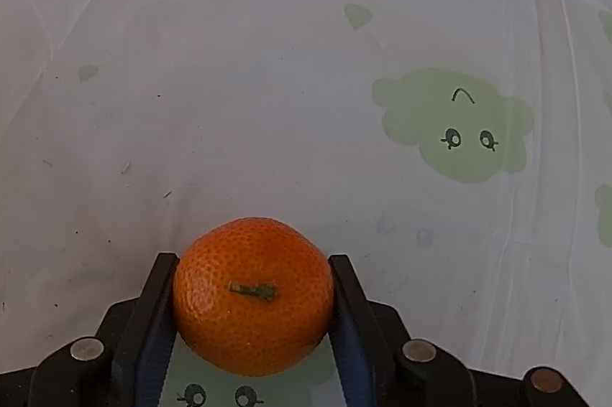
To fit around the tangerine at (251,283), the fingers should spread 3.8 centimetres.
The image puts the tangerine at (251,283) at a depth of 9.4 centimetres.
